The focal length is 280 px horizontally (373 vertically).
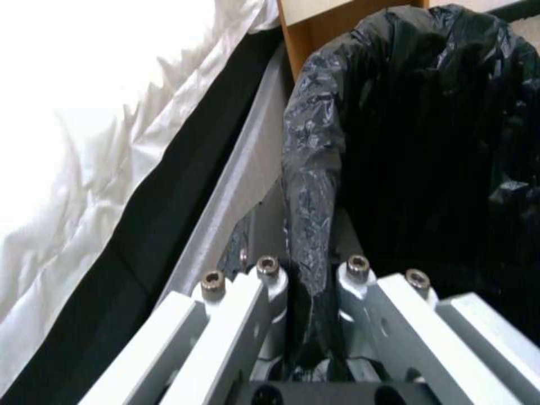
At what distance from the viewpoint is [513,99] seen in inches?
6.34

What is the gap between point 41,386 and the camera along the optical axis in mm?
295

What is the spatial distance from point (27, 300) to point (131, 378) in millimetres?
274

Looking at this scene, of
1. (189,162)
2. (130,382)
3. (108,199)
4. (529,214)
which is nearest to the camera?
(130,382)

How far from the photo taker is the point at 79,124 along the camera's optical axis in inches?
11.73

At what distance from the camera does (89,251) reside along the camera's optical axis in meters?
0.31

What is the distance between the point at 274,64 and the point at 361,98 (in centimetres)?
85.0

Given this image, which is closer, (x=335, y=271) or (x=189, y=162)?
(x=335, y=271)

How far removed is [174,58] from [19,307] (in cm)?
32.1

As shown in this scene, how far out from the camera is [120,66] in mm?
353

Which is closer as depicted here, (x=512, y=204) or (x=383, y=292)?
(x=383, y=292)

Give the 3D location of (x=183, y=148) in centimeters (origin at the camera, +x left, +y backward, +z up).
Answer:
(16.3, -52.1, 7.6)

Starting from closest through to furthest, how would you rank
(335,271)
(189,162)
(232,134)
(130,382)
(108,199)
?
(130,382), (335,271), (108,199), (189,162), (232,134)

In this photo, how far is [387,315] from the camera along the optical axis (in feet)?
0.25

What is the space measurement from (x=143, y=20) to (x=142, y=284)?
0.30 m

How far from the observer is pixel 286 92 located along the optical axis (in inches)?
38.46

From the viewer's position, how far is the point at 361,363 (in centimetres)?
9.1

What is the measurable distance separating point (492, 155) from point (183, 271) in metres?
0.43

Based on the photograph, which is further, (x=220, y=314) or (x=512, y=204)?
(x=512, y=204)

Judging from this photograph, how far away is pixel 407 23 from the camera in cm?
14.5

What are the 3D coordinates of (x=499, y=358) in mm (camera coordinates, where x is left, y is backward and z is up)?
(-53, -62, -27)

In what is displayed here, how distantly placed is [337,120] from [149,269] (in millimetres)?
407

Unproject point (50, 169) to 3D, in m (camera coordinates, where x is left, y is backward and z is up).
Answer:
(0.216, -0.268, 0.024)
